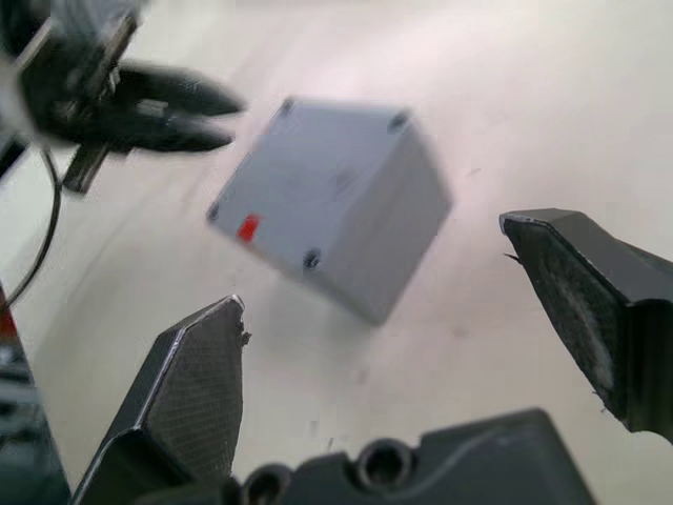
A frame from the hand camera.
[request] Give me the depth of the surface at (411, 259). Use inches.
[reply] about 6.8 inches
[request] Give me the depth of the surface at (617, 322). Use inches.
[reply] about 2.5 inches
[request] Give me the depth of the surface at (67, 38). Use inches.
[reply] about 7.7 inches
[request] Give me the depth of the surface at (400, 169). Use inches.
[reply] about 5.8 inches
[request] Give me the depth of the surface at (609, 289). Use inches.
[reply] about 2.5 inches
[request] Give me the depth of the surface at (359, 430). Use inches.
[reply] about 5.8 inches
